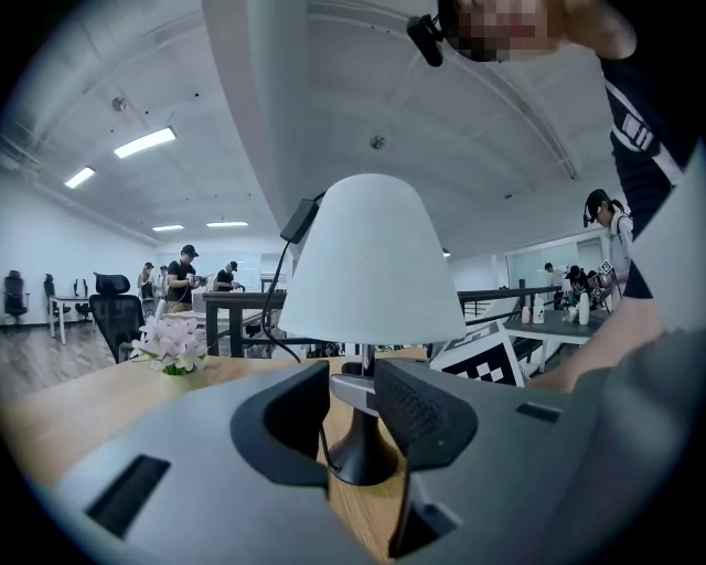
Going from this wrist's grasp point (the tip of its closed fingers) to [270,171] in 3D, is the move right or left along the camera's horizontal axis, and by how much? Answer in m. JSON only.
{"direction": "left", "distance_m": 0.810}

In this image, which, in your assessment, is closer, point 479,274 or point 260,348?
point 260,348

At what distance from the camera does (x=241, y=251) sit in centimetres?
493.8

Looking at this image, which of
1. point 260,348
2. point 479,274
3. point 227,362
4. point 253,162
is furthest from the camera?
point 479,274

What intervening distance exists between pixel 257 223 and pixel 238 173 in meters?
2.022

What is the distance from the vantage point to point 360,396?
0.146 metres

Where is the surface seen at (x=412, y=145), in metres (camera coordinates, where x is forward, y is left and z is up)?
(2.411, -1.083, 2.424)

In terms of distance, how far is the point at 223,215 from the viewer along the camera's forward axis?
14.591ft

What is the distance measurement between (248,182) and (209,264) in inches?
118.26

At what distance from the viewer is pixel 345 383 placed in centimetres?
15.7

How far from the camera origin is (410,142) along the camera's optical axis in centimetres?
236.9

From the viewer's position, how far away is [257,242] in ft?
16.566

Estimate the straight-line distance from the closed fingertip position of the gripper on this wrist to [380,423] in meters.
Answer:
0.303

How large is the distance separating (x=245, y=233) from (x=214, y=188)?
1.809 meters

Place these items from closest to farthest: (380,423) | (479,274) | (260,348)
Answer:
(380,423), (260,348), (479,274)

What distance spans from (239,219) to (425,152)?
217.20 inches

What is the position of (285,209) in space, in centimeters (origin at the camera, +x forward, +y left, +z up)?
(218.7, 94.8, 101.7)

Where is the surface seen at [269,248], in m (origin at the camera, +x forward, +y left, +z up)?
(5.221, 2.744, 1.051)

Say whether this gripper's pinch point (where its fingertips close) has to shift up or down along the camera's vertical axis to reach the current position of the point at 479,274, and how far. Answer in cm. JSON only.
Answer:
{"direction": "up", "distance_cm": 27.7}

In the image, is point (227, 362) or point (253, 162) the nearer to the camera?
point (227, 362)

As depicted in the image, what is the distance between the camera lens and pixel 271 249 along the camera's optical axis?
5255 millimetres

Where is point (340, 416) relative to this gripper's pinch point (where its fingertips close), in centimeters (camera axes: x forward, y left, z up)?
(19.5, 3.2, -24.5)

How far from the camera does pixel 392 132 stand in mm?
2215

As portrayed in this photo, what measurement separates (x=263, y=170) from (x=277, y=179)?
0.207 m

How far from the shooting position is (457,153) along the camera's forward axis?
2.446m

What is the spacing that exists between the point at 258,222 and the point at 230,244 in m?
1.225
